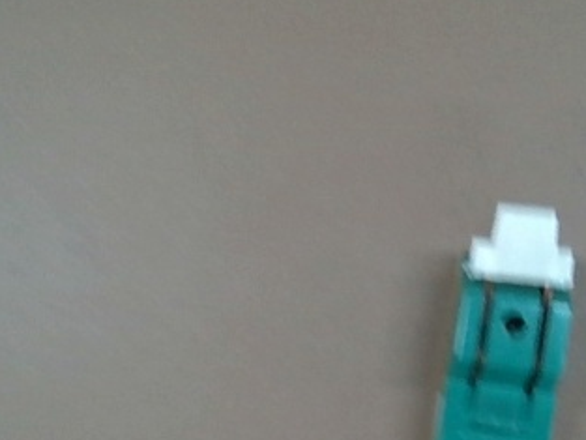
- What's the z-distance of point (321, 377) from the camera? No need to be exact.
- 32 cm, roughly.
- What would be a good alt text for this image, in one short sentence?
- A teal and white device on a plain grayish-brown surface.
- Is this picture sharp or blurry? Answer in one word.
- Blurry
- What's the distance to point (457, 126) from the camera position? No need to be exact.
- It's about 34 cm away.
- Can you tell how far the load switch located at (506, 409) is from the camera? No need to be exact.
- About 27 cm.
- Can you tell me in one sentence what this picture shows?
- A teal device with a white top piece and two thin coppery strips sits at the lower right of a plain grayish-brown surface, partly cut off by the bottom edge.
